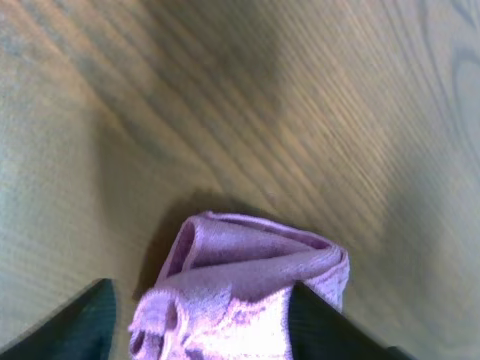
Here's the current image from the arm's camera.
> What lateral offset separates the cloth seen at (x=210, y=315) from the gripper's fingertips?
Right 7 mm.
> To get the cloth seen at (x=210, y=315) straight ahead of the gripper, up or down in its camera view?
Down.
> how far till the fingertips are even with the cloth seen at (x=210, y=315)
Approximately 40 mm.
